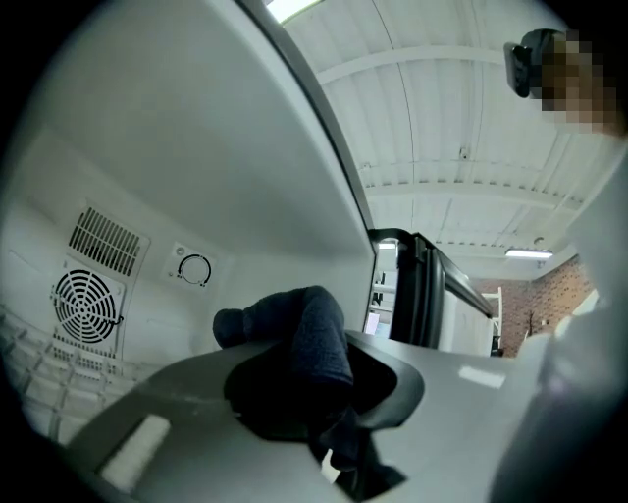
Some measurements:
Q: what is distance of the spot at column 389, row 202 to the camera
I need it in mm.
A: 2130 mm
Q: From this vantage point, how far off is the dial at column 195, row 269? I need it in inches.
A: 6.6 in
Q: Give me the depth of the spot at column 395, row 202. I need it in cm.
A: 208.5 cm
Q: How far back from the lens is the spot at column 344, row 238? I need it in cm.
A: 10.1 cm
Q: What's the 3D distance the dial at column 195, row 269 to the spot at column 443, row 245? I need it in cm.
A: 357.1 cm
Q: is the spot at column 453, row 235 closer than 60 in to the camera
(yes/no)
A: No
